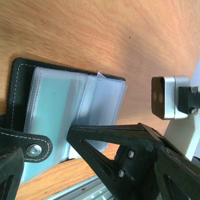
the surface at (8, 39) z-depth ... 3.9 in
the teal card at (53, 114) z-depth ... 5.4 in
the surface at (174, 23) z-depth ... 12.4 in
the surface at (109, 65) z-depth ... 7.6 in
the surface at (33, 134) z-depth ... 4.1 in
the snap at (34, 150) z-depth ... 4.2 in
